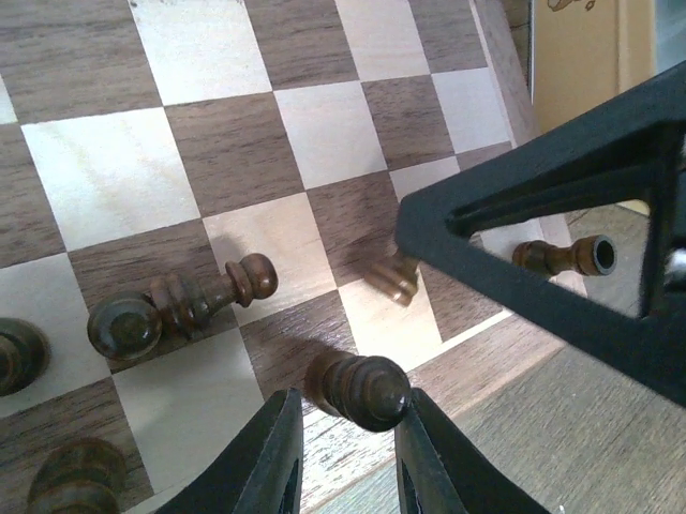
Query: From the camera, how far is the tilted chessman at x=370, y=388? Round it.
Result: Approximately 0.08 meters.
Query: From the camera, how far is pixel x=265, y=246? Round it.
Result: Approximately 0.12 meters.
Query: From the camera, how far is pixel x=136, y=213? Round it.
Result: Approximately 0.10 meters.
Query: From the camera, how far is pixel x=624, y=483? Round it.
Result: Approximately 0.22 meters.
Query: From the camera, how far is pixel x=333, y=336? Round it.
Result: Approximately 0.12 meters.
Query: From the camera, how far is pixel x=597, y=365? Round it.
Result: Approximately 0.22 meters.
